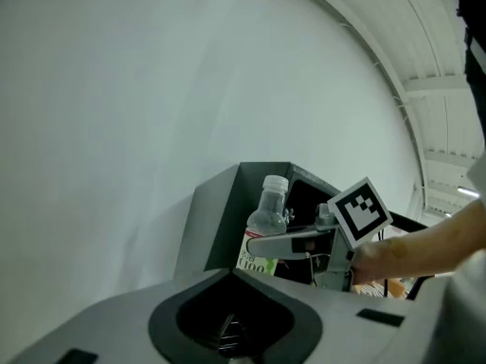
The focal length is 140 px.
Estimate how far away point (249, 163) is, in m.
0.564
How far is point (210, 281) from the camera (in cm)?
8.6
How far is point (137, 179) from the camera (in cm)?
47.8
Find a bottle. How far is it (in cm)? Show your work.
Position in the image: (267, 221)
Edge pixels: (248, 219), (286, 229)
Apparent size = √((286 − 248)² + (229 − 219)²) = 39 px
Actual size ≈ 6.2 cm
Depth = focal length × actual size / apparent size = 140 × 6.2 / 39 = 22.3 cm
